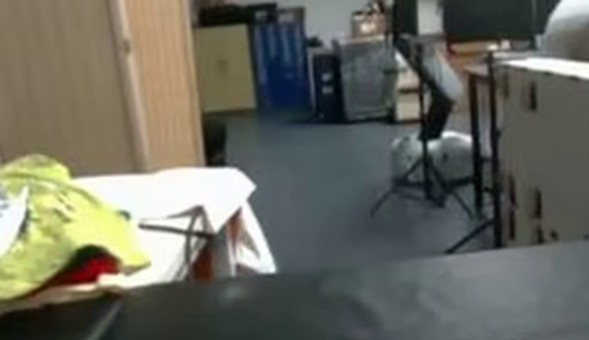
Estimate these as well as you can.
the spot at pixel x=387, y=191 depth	3740 mm.
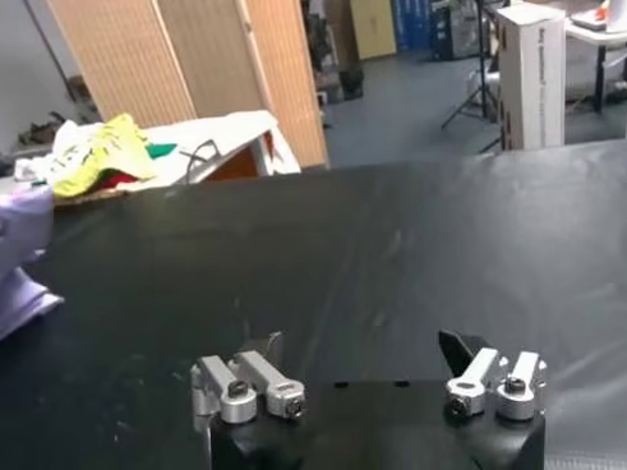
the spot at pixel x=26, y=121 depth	3649 mm.
